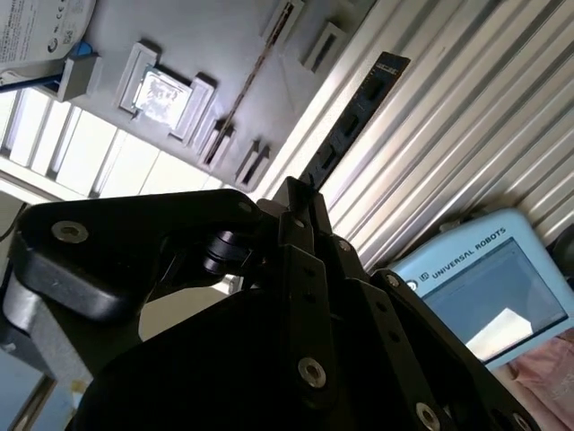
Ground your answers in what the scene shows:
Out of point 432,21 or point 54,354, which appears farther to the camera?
point 432,21

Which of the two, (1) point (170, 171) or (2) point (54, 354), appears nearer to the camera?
(2) point (54, 354)

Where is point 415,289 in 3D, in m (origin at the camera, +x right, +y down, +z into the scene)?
(0.129, 0.074, 0.353)

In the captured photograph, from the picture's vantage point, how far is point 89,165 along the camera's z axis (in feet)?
1.05

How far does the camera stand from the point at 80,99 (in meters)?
0.28

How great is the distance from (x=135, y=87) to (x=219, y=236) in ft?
0.73

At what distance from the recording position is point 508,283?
36.4 centimetres

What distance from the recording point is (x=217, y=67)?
277 mm

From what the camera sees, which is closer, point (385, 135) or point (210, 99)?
point (210, 99)

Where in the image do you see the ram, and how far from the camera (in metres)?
(353, 116), 0.136 metres

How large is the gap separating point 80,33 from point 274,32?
0.451 ft

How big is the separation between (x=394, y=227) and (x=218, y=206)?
0.29 metres

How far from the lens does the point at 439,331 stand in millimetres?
98

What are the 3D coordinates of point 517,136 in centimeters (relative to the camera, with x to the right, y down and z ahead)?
(21.2, -7.2, 32.1)

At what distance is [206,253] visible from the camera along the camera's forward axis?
0.10 meters

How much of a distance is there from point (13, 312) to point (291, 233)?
0.235 feet

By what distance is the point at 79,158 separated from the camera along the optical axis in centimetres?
31.5

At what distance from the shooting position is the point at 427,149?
0.32 metres
